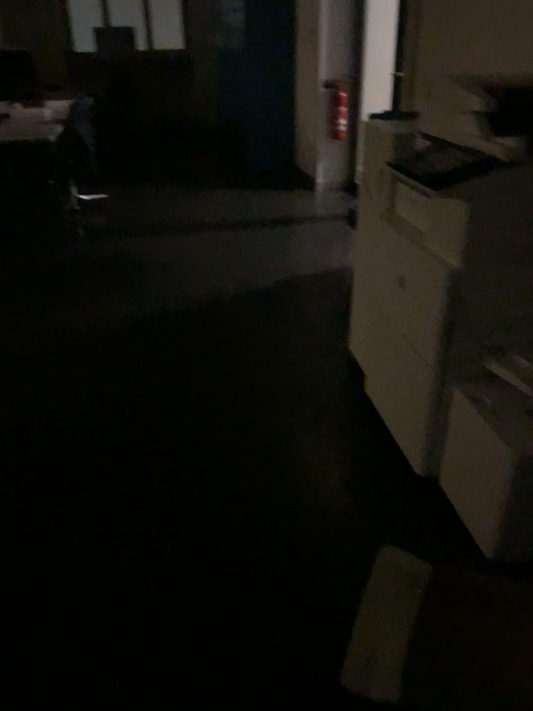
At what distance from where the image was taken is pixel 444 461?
177cm

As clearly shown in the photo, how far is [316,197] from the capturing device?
4.83 m

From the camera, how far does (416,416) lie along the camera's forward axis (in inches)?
73.2

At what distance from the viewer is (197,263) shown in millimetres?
3906

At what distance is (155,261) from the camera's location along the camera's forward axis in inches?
157

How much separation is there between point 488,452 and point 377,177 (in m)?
0.99

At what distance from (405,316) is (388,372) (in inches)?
9.1

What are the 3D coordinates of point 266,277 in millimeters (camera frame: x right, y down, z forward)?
(7, -427, 3613)

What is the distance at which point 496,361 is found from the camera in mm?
1697

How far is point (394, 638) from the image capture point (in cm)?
116

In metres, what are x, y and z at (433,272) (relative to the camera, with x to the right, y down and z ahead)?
(0.48, -0.22, 1.70)

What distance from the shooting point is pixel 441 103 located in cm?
180

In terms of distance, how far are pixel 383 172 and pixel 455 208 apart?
1.42ft

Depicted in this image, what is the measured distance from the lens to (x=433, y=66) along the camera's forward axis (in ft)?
9.63

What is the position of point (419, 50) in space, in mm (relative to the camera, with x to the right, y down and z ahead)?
(791, -1531, 3049)
